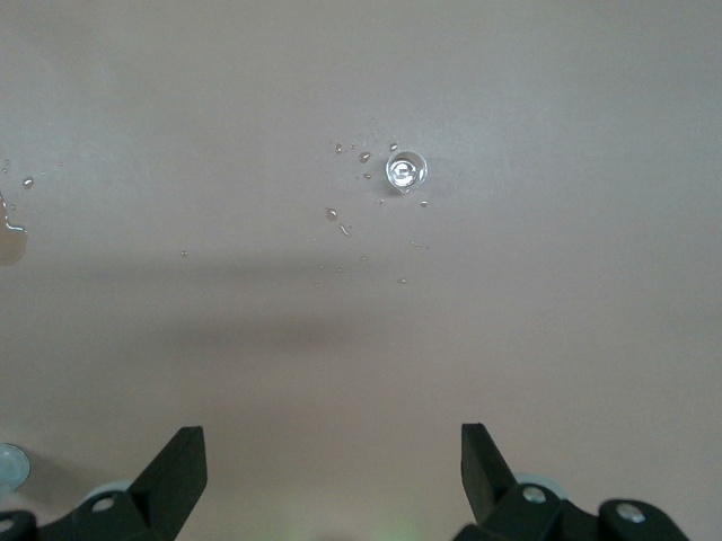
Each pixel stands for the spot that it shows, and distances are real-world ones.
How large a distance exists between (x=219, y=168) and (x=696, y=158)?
0.65 m

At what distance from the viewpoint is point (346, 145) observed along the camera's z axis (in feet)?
1.93

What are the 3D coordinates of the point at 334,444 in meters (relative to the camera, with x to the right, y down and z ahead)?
(-0.045, 0.264, 0.665)

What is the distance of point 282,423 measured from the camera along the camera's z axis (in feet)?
2.16

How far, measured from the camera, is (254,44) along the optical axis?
0.57m

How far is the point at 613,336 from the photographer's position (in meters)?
0.63

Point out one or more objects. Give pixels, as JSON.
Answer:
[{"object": "glass cup", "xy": [406, 171]}]

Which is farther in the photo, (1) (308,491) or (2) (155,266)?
(1) (308,491)

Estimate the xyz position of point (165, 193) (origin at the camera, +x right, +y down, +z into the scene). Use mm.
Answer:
(-275, -110, 603)

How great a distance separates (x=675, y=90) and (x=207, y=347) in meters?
0.73

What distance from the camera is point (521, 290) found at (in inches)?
24.39

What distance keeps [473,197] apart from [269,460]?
0.50 metres

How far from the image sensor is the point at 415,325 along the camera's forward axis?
2.069 ft

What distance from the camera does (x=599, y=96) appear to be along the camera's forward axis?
572 millimetres

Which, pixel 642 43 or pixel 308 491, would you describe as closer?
pixel 642 43

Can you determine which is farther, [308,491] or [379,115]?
[308,491]

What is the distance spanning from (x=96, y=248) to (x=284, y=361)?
0.31m

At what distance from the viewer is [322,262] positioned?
61.6 centimetres
